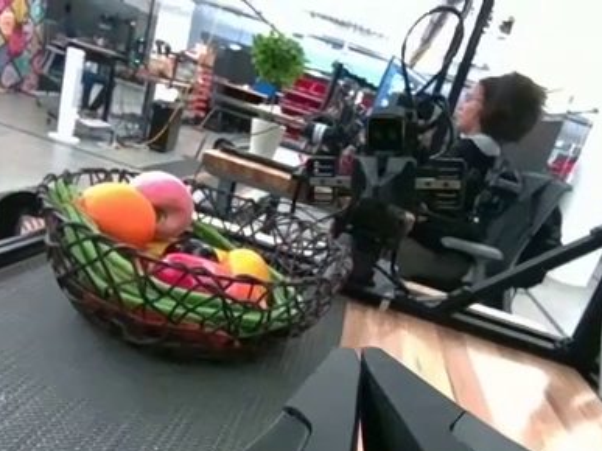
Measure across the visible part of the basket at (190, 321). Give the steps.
True size ≈ 25.8 cm
Edge pixels: (46, 238), (332, 298)
Apparent size = √((332 - 46)² + (298 - 238)²) = 292 px
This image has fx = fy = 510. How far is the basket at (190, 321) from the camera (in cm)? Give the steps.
Depth = focal length × true size / apparent size = 510 × 25.8 / 292 = 45.1 cm
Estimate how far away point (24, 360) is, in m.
0.390
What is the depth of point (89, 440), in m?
0.333
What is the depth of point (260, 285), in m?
0.431
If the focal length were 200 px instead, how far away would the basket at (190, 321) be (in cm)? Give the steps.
Depth = focal length × true size / apparent size = 200 × 25.8 / 292 = 17.7 cm
